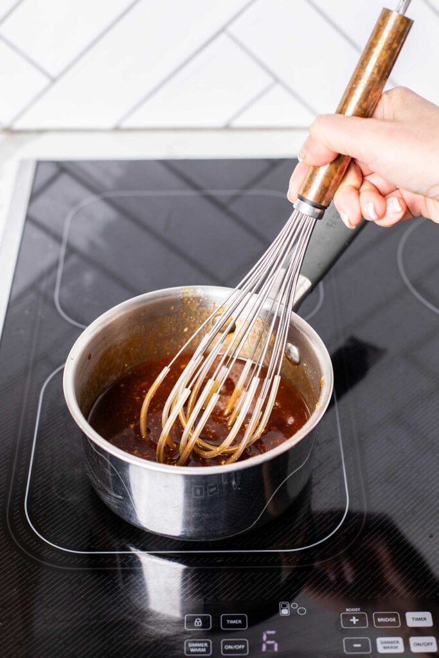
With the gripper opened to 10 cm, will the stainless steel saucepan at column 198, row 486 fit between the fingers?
no
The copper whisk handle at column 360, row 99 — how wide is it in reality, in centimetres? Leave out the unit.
1.9
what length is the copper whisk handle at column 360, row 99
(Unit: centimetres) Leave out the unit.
11.8
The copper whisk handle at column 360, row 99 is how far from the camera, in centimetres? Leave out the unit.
60.8
